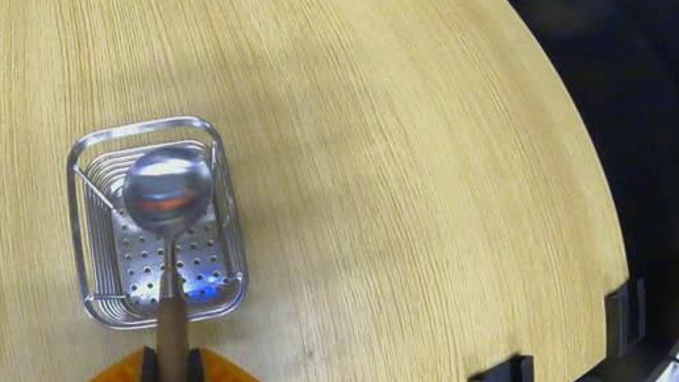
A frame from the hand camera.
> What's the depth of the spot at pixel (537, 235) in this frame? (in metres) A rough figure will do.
0.35 metres
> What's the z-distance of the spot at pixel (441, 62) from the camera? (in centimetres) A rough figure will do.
37 centimetres
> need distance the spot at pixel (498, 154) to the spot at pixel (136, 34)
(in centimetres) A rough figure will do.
33 centimetres
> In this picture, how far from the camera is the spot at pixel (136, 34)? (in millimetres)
307 millimetres
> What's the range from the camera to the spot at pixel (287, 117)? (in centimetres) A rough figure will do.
32 centimetres
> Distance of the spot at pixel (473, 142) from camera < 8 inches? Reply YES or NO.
NO
